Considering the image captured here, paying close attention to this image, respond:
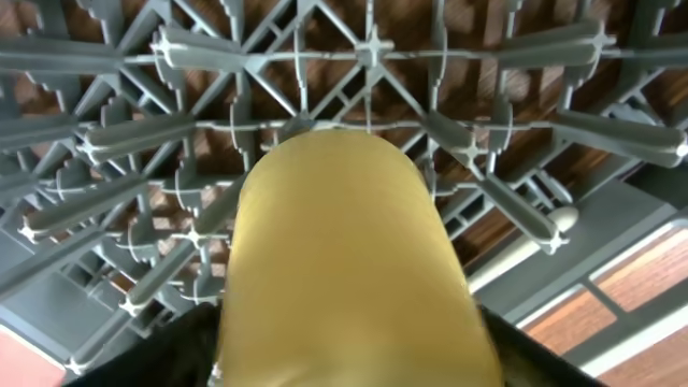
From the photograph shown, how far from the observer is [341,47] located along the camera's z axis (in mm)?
198

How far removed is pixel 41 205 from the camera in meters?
0.235

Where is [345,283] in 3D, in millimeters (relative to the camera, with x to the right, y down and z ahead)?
(1, 19, 71)

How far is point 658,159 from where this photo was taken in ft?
0.440

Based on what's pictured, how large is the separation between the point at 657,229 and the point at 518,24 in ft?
0.421

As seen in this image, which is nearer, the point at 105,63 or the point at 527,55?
the point at 527,55

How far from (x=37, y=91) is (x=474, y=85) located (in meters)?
0.272

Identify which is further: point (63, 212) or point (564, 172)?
point (564, 172)

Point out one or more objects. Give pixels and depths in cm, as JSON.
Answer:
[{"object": "cup", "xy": [344, 258], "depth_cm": 7.6}]

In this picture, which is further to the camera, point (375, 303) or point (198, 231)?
point (198, 231)

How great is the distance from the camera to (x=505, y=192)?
0.180 metres

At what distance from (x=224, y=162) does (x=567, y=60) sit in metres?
0.190

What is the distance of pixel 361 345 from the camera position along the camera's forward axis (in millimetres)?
63

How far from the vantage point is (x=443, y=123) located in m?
0.175

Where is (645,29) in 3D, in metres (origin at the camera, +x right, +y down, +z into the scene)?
(0.161, -0.086, 0.183)

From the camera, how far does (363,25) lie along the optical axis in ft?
0.634

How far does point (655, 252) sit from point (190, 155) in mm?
315

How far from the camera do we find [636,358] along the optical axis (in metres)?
0.263
